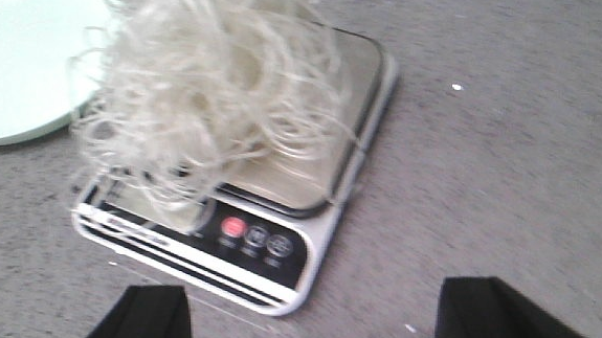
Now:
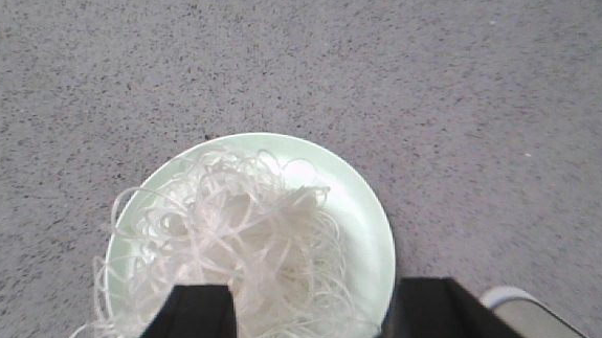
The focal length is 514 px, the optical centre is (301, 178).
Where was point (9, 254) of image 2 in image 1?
out of view
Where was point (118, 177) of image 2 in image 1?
out of view
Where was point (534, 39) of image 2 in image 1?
out of view
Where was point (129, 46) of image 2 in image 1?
out of view
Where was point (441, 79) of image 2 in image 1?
out of view
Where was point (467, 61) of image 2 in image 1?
out of view
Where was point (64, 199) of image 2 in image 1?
out of view
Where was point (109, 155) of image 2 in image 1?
out of view
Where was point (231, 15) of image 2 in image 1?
out of view
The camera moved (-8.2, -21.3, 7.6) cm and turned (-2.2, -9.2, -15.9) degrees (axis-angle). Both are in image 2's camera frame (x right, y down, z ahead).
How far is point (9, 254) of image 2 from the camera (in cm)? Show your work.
In image 1: out of view, so can't triangulate
Estimated depth ~ 35.2 cm
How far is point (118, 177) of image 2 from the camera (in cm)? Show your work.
In image 1: out of view, so can't triangulate
Estimated depth ~ 37.9 cm
